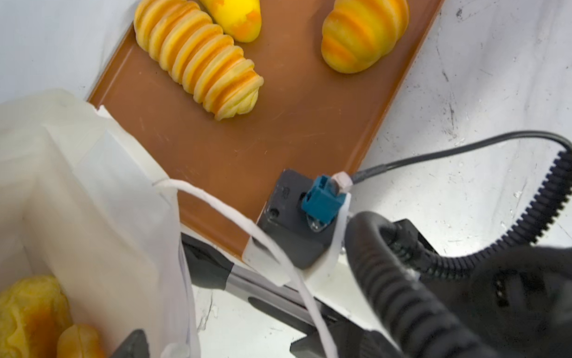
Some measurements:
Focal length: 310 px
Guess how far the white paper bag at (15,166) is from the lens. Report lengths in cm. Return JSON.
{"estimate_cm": 17.7}
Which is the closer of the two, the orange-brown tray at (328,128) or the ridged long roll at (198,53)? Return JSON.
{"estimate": "ridged long roll"}
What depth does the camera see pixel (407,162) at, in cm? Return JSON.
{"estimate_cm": 31.9}
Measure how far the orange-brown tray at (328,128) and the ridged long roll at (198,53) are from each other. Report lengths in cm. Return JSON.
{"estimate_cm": 14.1}
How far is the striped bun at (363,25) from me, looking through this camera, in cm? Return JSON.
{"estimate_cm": 28.3}
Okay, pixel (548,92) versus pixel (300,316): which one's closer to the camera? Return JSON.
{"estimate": "pixel (300,316)"}
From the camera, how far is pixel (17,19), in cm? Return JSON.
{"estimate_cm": 32.3}
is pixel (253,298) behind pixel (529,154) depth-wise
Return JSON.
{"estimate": false}
